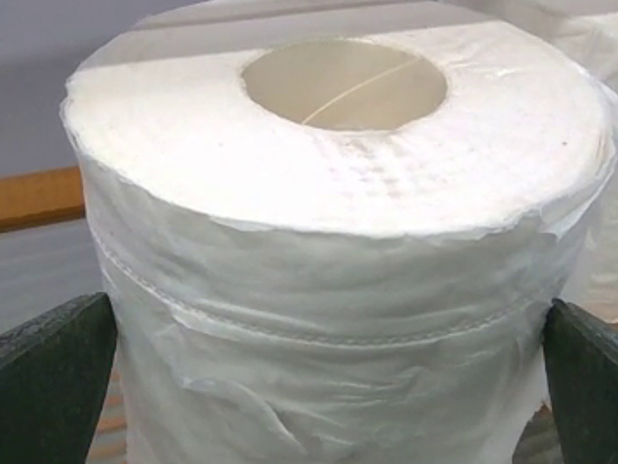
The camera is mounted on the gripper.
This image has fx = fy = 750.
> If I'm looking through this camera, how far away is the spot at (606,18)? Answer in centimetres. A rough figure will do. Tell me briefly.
The spot at (606,18) lies at roughly 18 centimetres from the camera.
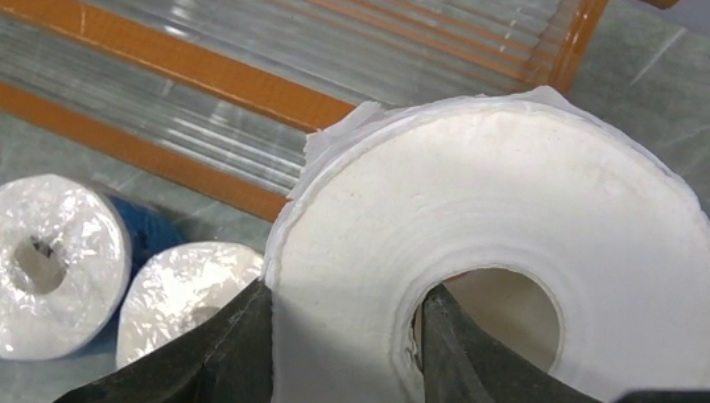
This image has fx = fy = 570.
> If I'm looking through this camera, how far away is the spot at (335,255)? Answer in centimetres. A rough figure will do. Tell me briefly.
The spot at (335,255) lies at roughly 13 centimetres from the camera.
